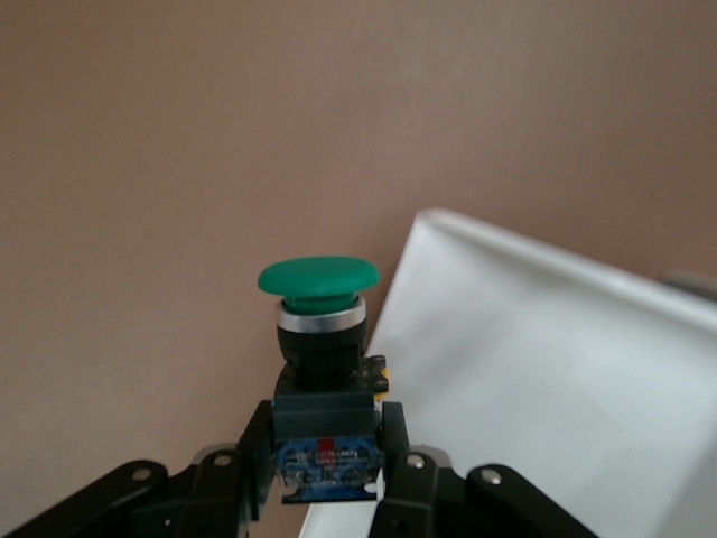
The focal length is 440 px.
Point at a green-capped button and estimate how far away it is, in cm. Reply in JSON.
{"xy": [317, 285], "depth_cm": 13.8}
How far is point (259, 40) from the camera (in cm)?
27.4
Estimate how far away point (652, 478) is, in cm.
24.6
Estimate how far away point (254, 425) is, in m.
0.138
